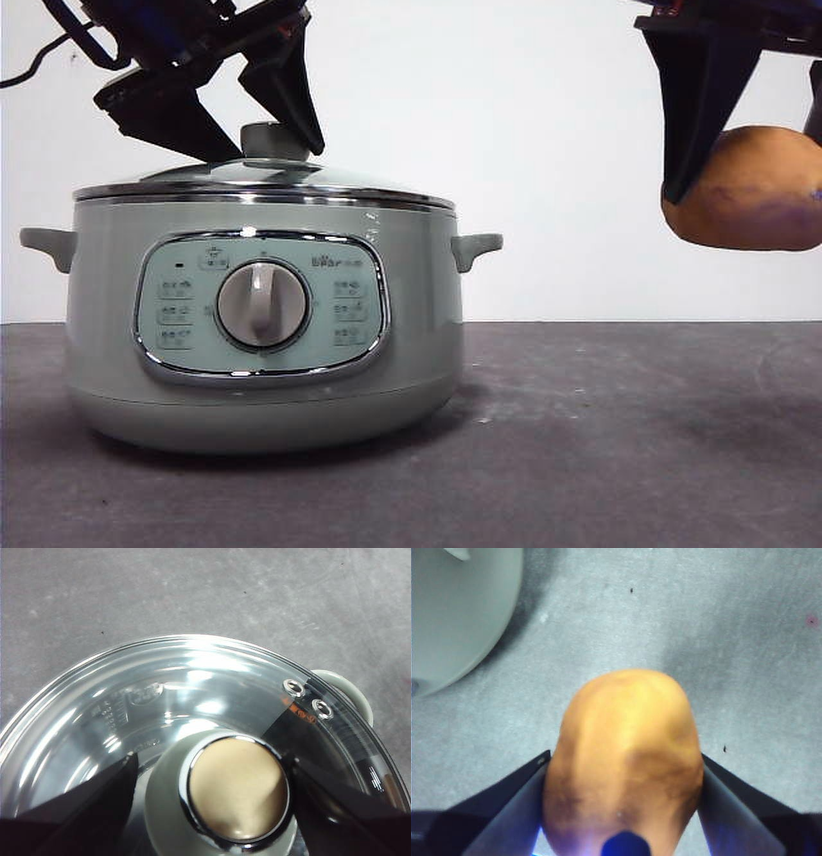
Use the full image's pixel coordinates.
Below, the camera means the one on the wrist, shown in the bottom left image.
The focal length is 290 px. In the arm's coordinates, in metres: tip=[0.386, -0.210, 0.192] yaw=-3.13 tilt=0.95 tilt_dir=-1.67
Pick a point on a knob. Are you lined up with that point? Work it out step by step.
Knob: pixel (234, 795)
Spot straight below the gripper: (210, 761)
Offset right in the picture ≈ 0.007 m
Offset up in the picture ≈ -0.019 m
Picture right, in the arm's axes = (cos(yaw), sin(yaw)) = (cos(-3.13), sin(-3.13)) = (-1.000, -0.012)
Picture up, in the arm's axes = (-sin(yaw), cos(yaw)) = (0.012, -1.000)
Move = offset right · picture right + offset up · picture up = 0.007 · (-1.000, -0.012) + (-0.019) · (0.012, -1.000) = (-0.007, 0.019) m
Goal = tip + move = (0.386, -0.210) + (-0.007, 0.019) = (0.379, -0.191) m
Length of the move = √((-0.007)² + 0.019²) = 0.02025 m
Lined up (within 0.02 m)? 0.02025 ≥ 0.02, so no
